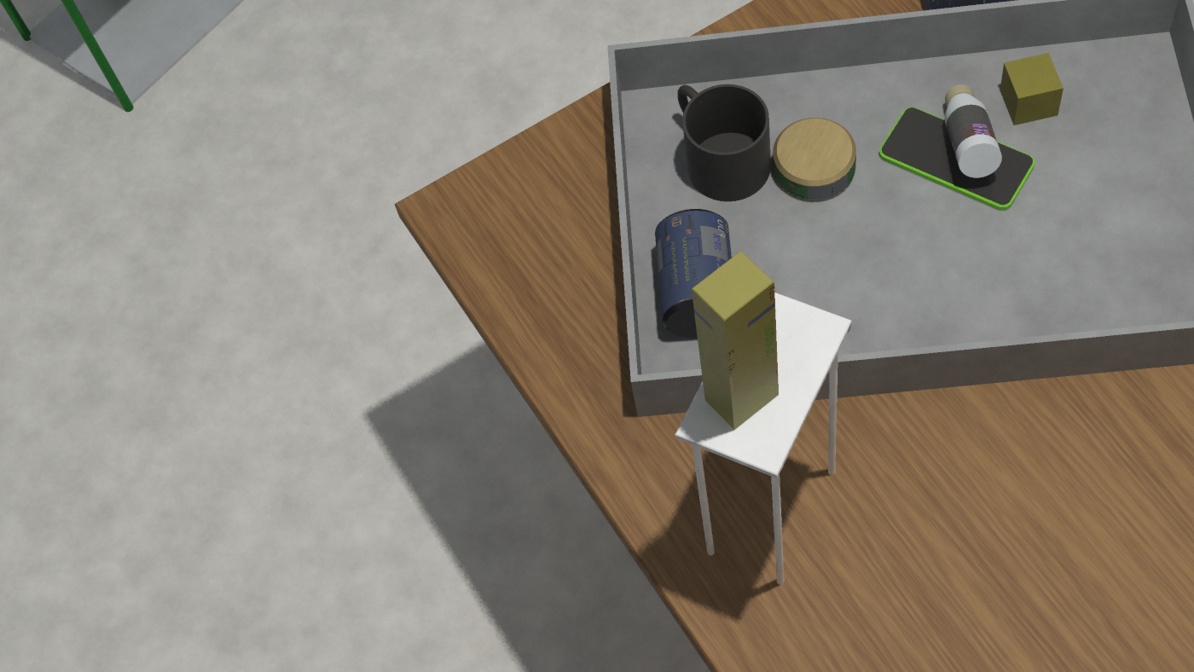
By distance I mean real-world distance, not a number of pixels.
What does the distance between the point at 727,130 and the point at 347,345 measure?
2.887ft

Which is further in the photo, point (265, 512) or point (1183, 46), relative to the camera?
point (265, 512)

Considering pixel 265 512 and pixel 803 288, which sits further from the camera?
pixel 265 512

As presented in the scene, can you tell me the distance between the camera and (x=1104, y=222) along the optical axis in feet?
5.79

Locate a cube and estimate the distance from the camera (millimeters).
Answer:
(1031, 89), 1794 millimeters

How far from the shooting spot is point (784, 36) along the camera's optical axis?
72.41 inches

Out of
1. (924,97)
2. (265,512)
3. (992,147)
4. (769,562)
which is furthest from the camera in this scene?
(265,512)

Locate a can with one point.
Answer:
(814, 159)

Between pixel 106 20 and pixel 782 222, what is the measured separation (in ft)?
5.00

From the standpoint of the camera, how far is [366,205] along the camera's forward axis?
266.0 centimetres

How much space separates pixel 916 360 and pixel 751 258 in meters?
0.23

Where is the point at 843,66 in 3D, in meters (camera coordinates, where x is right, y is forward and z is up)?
(0.264, 1.889, 0.290)

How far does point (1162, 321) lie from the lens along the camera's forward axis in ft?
5.59

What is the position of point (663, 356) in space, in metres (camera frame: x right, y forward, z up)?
(0.066, 1.745, -0.020)

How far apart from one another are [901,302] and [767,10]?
398 mm

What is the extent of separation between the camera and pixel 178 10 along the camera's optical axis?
9.443 feet

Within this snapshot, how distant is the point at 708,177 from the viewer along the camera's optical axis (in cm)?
179.5

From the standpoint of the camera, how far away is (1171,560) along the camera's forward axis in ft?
5.22

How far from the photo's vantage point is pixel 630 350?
5.479 ft
